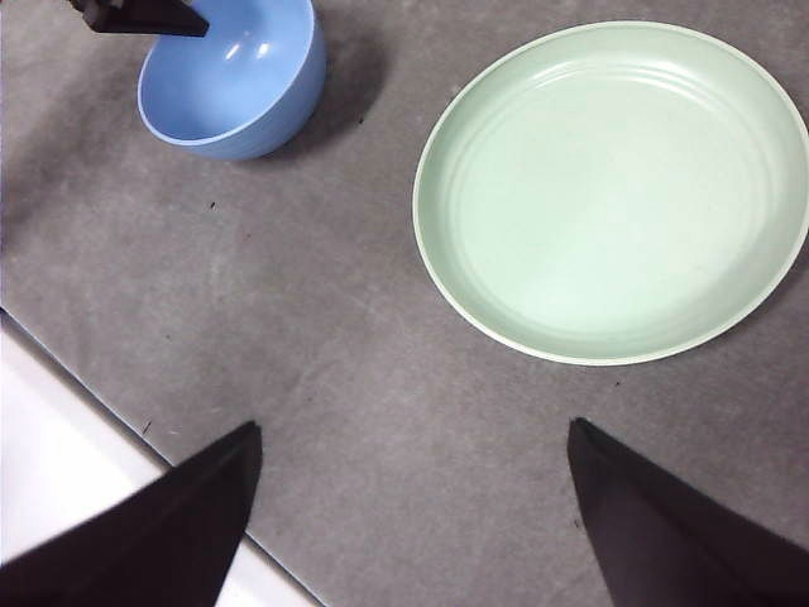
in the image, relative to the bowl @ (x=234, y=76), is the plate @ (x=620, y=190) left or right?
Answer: Right
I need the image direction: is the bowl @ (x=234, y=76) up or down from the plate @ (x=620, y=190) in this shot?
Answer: Up
